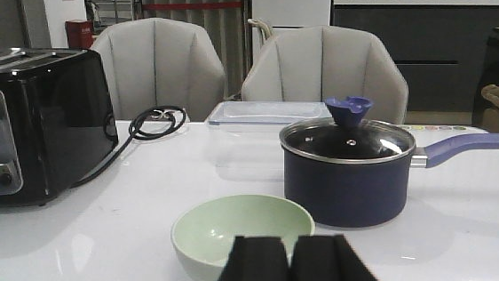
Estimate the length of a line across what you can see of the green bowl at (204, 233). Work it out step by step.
Real size ≈ 13.6 cm
Edges: (177, 256), (303, 209)
Apparent size = √((303 - 177)² + (256 - 209)²) = 134 px
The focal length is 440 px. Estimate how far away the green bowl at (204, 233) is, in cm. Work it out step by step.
Distance from the camera = focal length × real size / apparent size = 440 × 13.6 / 134 = 44.7 cm
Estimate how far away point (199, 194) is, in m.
0.62
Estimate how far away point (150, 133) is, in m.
0.85
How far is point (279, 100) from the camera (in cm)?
133.7
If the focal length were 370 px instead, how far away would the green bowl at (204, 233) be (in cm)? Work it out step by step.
Distance from the camera = focal length × real size / apparent size = 370 × 13.6 / 134 = 37.6 cm
